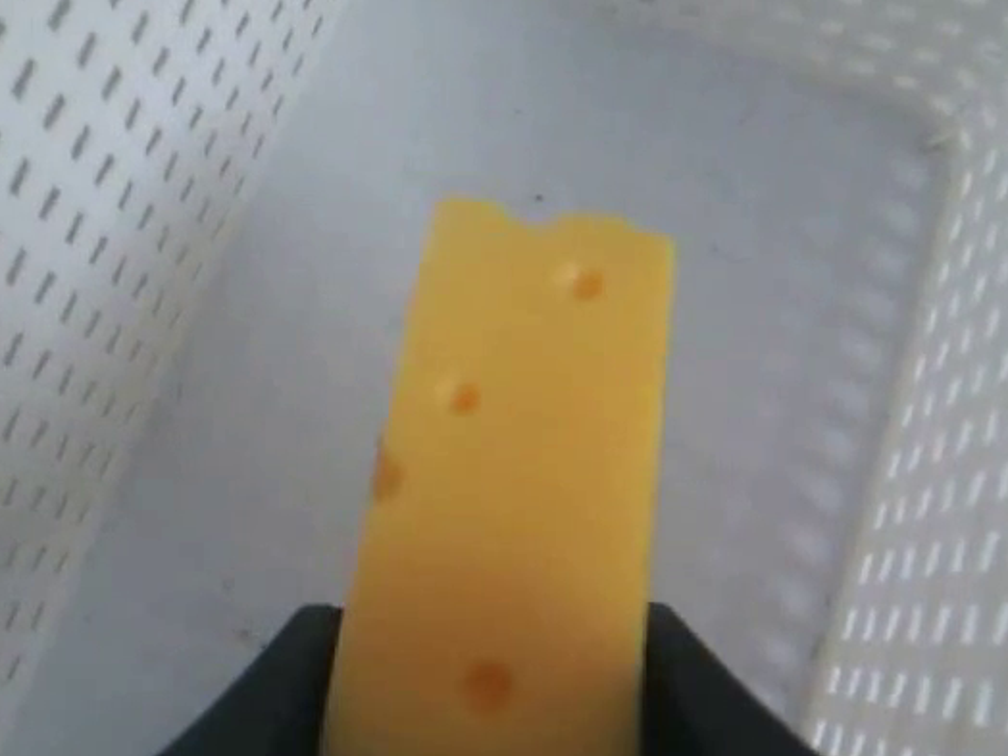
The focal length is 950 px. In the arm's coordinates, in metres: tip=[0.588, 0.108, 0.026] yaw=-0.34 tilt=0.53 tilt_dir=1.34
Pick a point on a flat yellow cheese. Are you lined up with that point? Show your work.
Flat yellow cheese: at (518, 431)
Going straight down, the gripper lands at: (489, 677)
Offset right in the picture ≈ 0.003 m
Offset up in the picture ≈ 0.029 m
Picture right, in the arm's axes = (cos(yaw), sin(yaw)) = (cos(-0.34), sin(-0.34)) = (0.943, -0.333)
Picture up, in the arm's axes = (-sin(yaw), cos(yaw)) = (0.333, 0.943)
Move = offset right * picture right + offset up * picture up = 0.003 * (0.943, -0.333) + 0.029 * (0.333, 0.943) = (0.012, 0.026) m
Goal = tip + move = (0.588, 0.108) + (0.012, 0.026) = (0.600, 0.134) m
Distance to move = sqrt(0.012^2 + 0.026^2) = 0.029 m
Lined up (within 0.02 m)? 0.029 >= 0.02, so no
